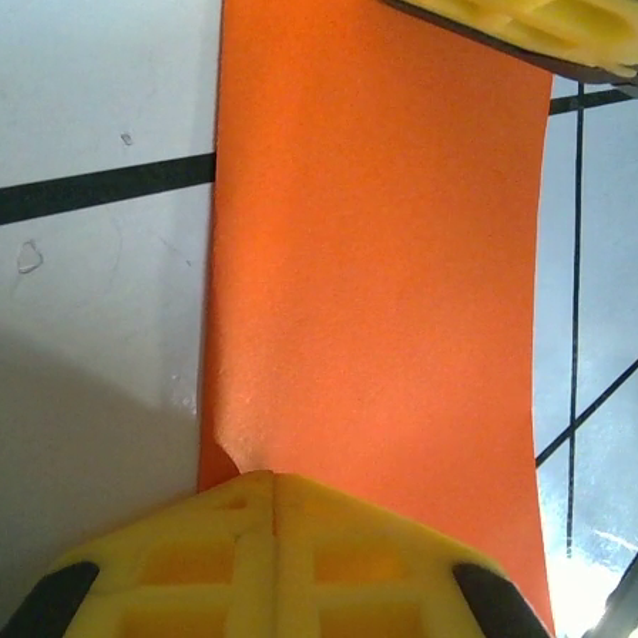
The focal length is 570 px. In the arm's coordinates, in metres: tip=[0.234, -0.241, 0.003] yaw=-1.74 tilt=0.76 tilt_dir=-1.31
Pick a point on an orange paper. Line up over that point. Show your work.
Orange paper: at (380, 138)
Spot straight below the gripper: (261, 502)
Offset right in the picture ≈ 0.028 m
Offset up in the picture ≈ 0.061 m
Picture right, in the arm's axes = (cos(yaw), sin(yaw)) = (cos(-1.74), sin(-1.74)) = (-0.168, -0.986)
Picture up, in the arm's axes = (-sin(yaw), cos(yaw)) = (0.986, -0.168)
Move = offset right × picture right + offset up × picture up = 0.028 × (-0.168, -0.986) + 0.061 × (0.986, -0.168) = (0.055, -0.038) m
New position = tip + move = (0.234, -0.241) + (0.055, -0.038) = (0.289, -0.279) m
Length of the move = √(0.055² + (-0.038)²) = 0.067 m
Lined up before the move (within 0.02 m)? 0.067 ≥ 0.02, so no
